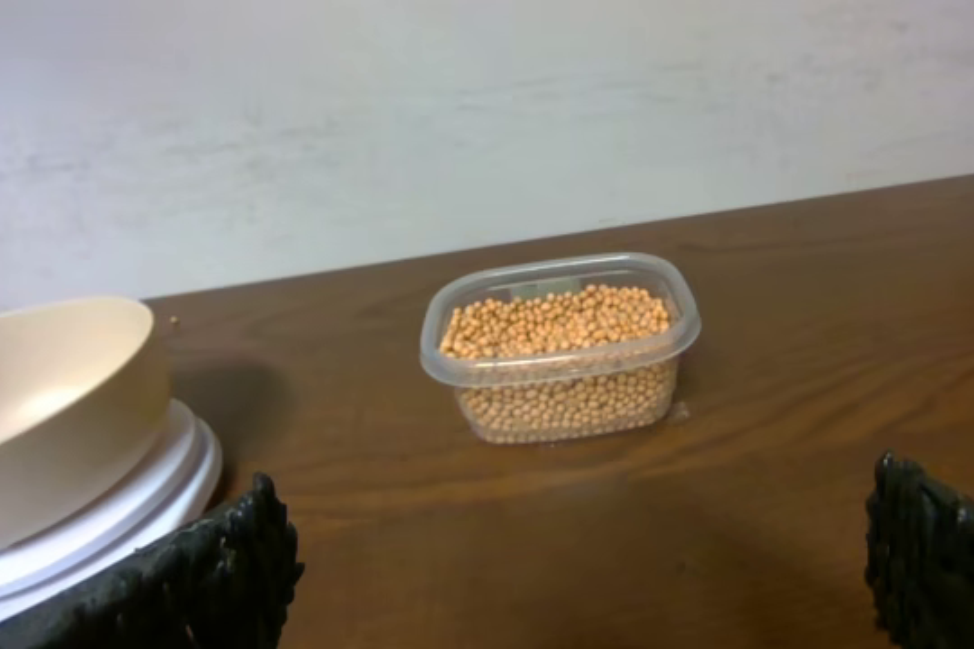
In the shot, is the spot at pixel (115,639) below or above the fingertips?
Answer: Below.
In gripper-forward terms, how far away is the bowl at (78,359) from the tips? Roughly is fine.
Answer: Approximately 25 cm.
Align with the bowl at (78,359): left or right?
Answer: Left.
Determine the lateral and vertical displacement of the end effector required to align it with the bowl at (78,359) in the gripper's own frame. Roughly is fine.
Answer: Left 31 cm, then down 10 cm.
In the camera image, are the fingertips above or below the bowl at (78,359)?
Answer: Below.
